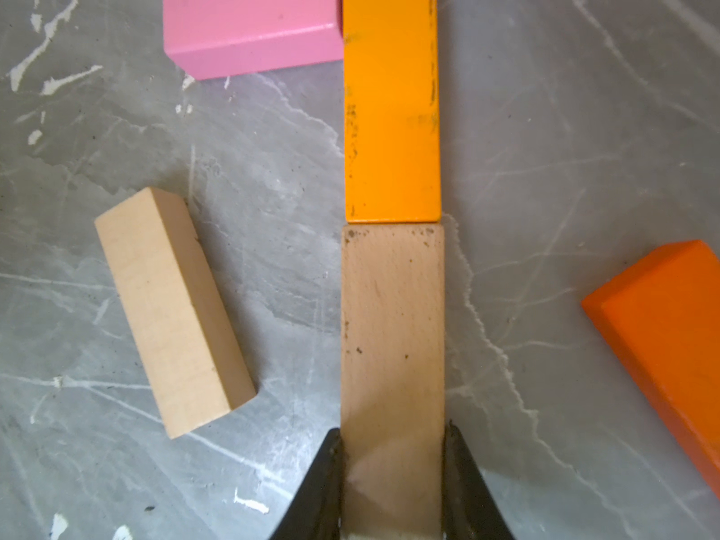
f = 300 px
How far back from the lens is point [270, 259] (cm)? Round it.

Looks like 11 centimeters.

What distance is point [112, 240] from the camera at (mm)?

About 110 millimeters.

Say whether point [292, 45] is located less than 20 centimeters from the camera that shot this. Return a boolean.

true

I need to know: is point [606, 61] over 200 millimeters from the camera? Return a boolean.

false

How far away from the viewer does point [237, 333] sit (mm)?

114 millimeters.

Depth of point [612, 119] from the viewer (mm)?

85 millimeters from the camera.

